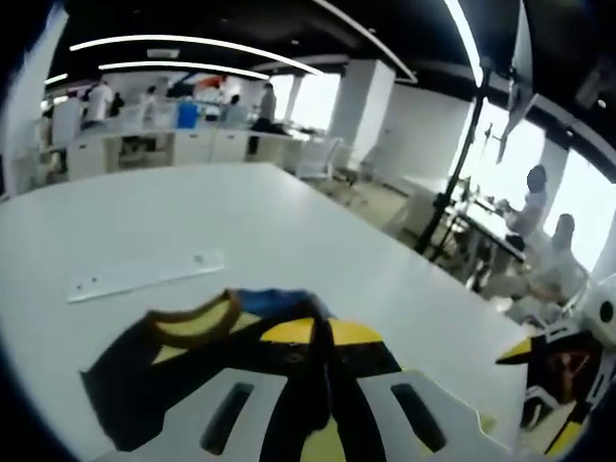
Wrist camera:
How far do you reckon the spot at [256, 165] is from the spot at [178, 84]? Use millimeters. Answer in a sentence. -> Measured in 3D, the distance from the spot at [256, 165] to the spot at [178, 84] is 5479 mm.
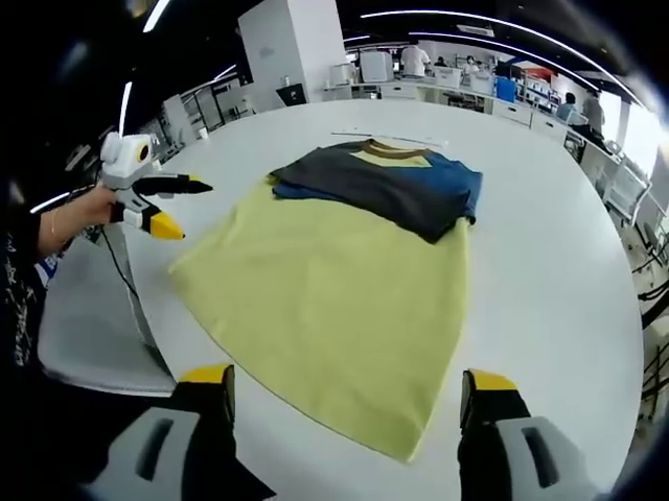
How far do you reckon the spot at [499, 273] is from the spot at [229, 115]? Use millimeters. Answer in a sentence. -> Measured in 3D, the distance from the spot at [499, 273] to the spot at [229, 115] is 6713 mm.
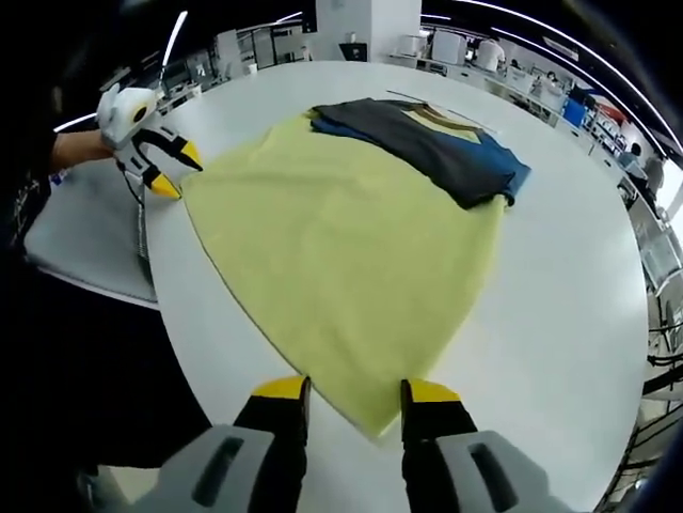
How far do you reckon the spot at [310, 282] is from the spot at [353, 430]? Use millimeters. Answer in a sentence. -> Measured in 3D, the distance from the spot at [310, 282] to the spot at [353, 430] is 97 mm.
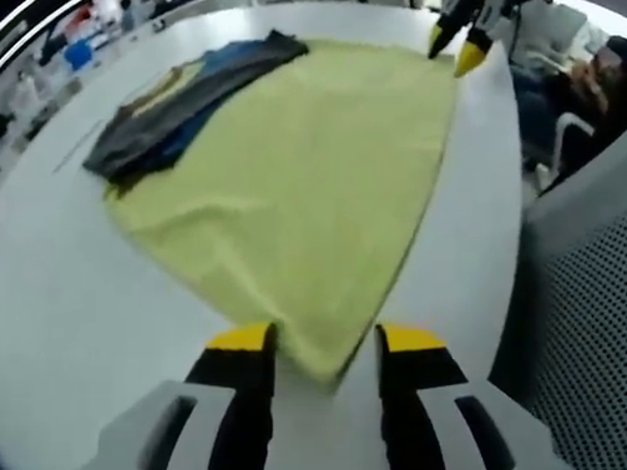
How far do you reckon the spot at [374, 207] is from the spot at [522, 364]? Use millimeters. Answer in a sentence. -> Measured in 3D, the distance from the spot at [374, 207] to the spot at [522, 364] is 136 mm.
